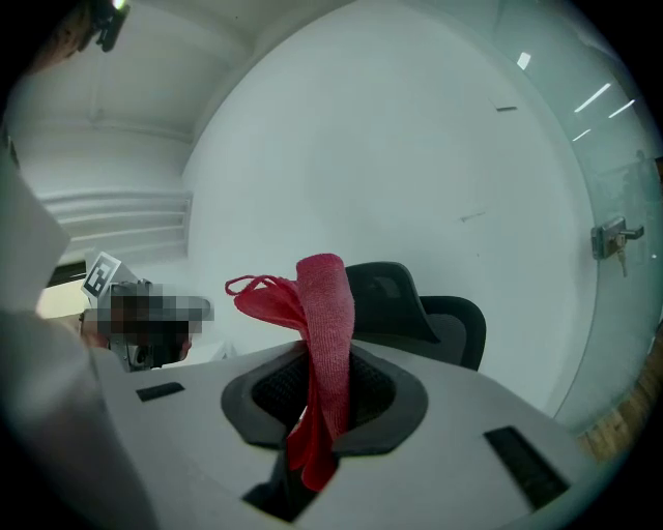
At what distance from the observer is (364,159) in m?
0.431

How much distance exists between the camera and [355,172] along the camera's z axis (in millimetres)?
450

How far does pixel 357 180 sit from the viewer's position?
45.2 cm

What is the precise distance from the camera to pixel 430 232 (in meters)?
0.380

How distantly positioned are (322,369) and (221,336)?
153.7cm

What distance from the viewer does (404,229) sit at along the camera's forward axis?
412 millimetres

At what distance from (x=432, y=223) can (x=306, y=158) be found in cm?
48.8

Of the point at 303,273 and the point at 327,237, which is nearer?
the point at 303,273

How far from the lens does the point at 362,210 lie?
461 millimetres

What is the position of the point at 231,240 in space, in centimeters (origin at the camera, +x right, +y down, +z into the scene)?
(-58.2, -12.6, 81.4)

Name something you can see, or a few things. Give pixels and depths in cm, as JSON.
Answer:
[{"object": "red cloth", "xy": [322, 311], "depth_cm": 8.6}]

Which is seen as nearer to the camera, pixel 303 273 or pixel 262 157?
pixel 303 273

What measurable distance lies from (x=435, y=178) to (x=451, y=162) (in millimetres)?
68

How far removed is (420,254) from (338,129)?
19.42 inches

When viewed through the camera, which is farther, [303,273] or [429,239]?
[429,239]

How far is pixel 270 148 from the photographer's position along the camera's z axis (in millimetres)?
592

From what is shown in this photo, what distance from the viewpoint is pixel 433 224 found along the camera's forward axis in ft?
1.225

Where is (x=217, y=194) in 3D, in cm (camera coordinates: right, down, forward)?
(-75.5, -44.9, 84.6)
